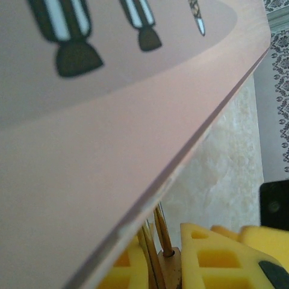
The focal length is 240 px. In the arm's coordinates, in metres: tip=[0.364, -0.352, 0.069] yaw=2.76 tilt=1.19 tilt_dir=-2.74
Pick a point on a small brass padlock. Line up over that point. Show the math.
Small brass padlock: pixel (174, 267)
Going straight down, the gripper lands at: (78, 226)
Error right in the image ~ -0.006 m (measured in the arm's xy plane; from this camera angle, the point appears right of the landing spot)
Error up in the image ~ -0.011 m
Image right, in the arm's axes = (cos(yaw), sin(yaw)) = (cos(2.76), sin(2.76)) = (-0.928, 0.372)
Image up, in the arm's axes = (-sin(yaw), cos(yaw)) = (-0.372, -0.928)
Move = error right * image right + error up * image up = -0.006 * (-0.928, 0.372) + (-0.011) * (-0.372, -0.928) = (0.010, 0.008) m
Goal = tip + move = (0.364, -0.352) + (0.010, 0.008) = (0.374, -0.344) m
Length of the move = sqrt(0.010**2 + 0.008**2) = 0.013 m
Already lined up (within 0.02 m)? 0.013 < 0.02, so yes
